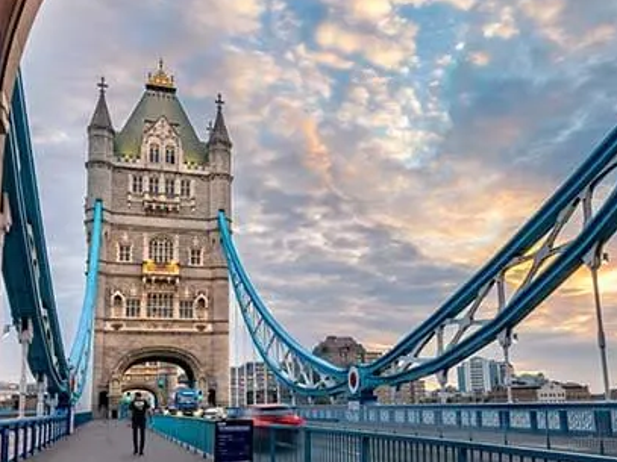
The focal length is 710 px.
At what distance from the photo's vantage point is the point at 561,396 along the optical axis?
34.9 metres

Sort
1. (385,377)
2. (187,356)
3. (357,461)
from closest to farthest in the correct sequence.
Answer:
(357,461) → (385,377) → (187,356)

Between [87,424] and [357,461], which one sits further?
[87,424]

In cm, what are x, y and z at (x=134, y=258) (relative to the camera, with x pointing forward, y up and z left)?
(7470, -285, 1812)

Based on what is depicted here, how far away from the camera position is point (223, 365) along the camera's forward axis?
235 feet

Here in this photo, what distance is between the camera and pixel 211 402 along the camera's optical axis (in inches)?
2751

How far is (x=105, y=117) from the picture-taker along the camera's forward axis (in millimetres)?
79826

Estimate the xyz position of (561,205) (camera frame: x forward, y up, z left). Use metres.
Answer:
(31.56, 1.16, -11.48)

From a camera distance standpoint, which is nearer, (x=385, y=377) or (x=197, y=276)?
(x=385, y=377)

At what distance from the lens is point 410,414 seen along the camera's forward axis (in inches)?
1219

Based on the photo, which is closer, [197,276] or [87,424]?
[87,424]

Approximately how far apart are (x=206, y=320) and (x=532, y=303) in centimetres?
4638

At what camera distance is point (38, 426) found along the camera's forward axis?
20.5 meters

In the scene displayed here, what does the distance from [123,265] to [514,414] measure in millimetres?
58793

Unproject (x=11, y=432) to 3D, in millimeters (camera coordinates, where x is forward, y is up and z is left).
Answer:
(15626, -4354, 6398)

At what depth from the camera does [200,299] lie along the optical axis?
245 ft

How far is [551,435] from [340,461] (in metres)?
11.6

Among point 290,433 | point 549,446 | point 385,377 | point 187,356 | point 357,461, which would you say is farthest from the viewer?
point 187,356

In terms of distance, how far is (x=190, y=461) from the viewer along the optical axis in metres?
15.9

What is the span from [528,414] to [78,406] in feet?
172

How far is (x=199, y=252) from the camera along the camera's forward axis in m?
77.0

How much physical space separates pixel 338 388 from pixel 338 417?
15.9 meters

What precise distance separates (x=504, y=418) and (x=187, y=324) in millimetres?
55088
